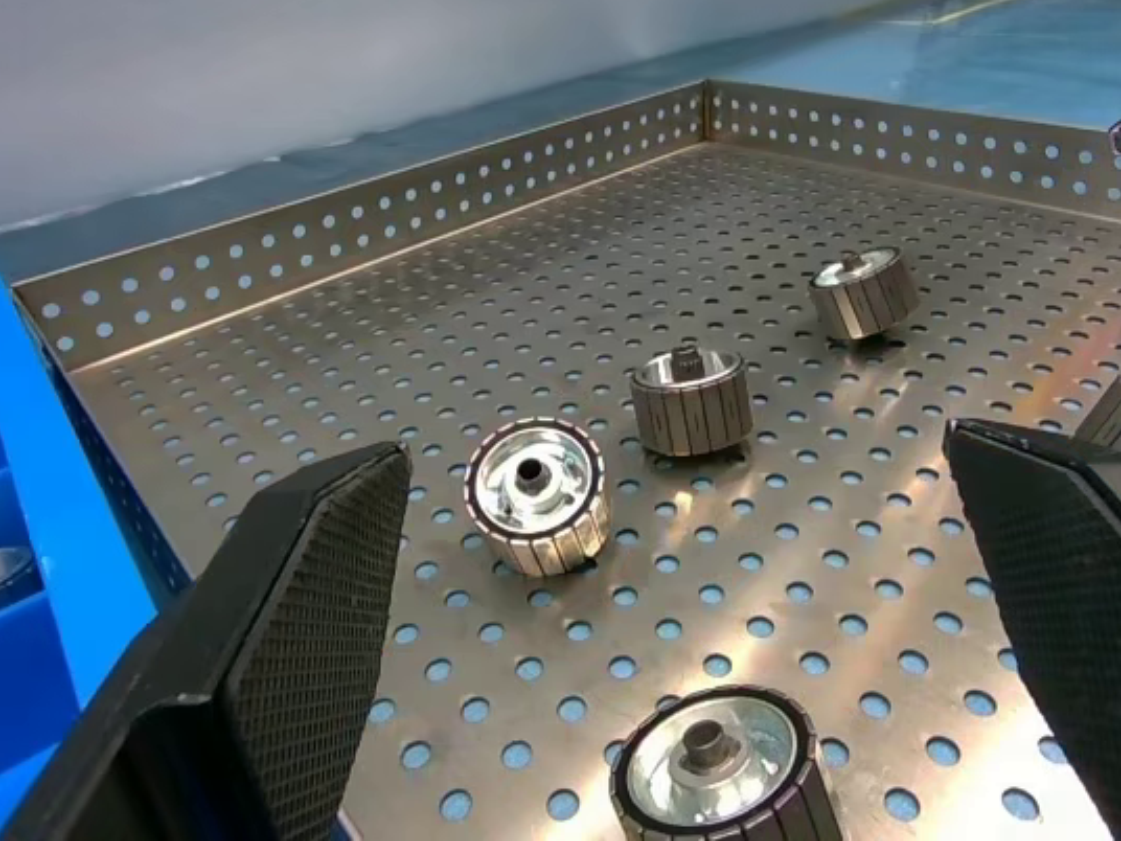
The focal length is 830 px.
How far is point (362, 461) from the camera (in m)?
0.095
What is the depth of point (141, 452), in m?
0.297
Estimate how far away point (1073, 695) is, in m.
0.078
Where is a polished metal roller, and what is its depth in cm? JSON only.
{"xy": [693, 400], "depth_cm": 25.6}
